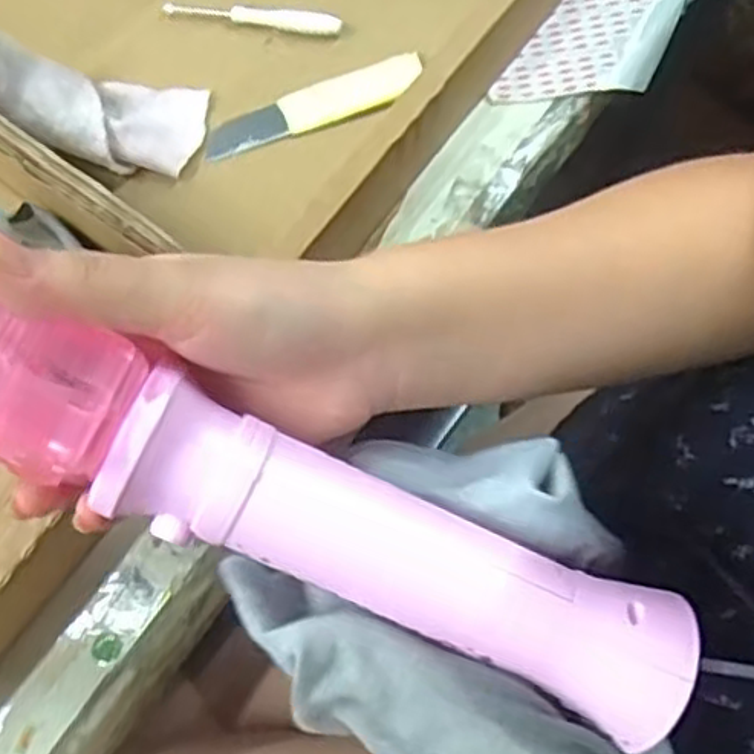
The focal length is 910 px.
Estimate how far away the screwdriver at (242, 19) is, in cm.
43.1
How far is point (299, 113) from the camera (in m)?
0.411
